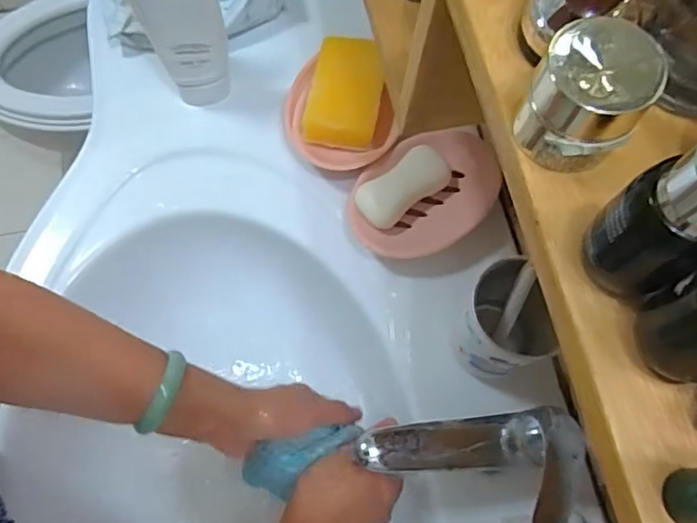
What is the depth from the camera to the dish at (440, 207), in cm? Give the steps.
Edges: (350, 194), (498, 194)
True size parallel to the image plane: about 14.1 cm
Size in the image = 498 - 350 = 148 px
Focal length: about 580 px
Depth = focal length * true size / size in the image = 580 * 14.1 / 148 = 55.3 cm
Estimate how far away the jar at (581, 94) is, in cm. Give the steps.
Edges: (639, 26), (535, 163)
True size parallel to the image plane: about 6.3 cm
Size in the image = sqrt((639 - 535)^2 + (163 - 26)^2) = 172 px
Depth = focal length * true size / size in the image = 580 * 6.3 / 172 = 21.2 cm
